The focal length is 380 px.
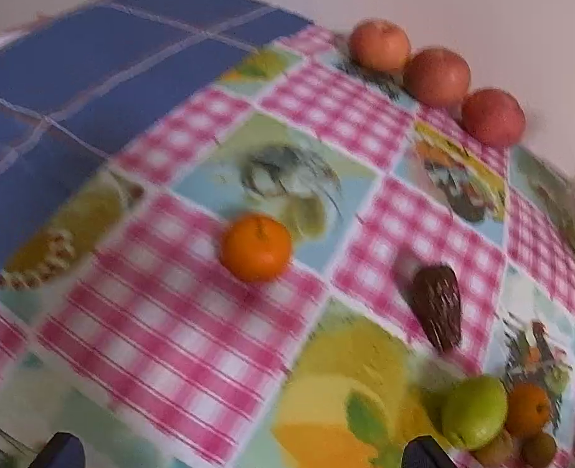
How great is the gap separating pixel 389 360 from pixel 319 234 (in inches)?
3.63

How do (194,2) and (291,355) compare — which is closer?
(291,355)

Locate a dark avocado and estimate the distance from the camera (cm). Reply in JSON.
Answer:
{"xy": [437, 305], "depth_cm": 21.9}

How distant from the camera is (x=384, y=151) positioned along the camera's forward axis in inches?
12.67

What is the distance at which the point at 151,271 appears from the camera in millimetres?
207

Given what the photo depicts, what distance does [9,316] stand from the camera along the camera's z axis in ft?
0.552

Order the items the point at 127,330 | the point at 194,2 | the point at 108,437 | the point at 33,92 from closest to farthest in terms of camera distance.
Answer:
the point at 108,437
the point at 127,330
the point at 33,92
the point at 194,2

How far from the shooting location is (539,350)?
0.253 metres

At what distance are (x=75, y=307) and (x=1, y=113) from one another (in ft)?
0.723

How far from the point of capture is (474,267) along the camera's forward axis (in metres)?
0.277

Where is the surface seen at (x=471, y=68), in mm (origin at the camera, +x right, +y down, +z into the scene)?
(243, -230, 434)

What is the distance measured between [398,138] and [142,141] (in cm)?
22.1

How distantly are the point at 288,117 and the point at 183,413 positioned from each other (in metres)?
0.246

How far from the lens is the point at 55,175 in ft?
0.760

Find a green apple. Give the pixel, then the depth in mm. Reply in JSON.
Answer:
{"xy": [476, 412], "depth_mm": 174}

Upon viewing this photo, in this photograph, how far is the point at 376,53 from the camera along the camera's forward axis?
0.398 meters

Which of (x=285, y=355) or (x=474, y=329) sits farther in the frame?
(x=474, y=329)

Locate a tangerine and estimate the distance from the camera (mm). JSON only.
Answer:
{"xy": [255, 248], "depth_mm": 199}

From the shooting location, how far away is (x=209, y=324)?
19.7cm

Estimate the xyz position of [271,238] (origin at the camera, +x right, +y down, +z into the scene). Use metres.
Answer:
(-0.008, 0.002, 0.202)
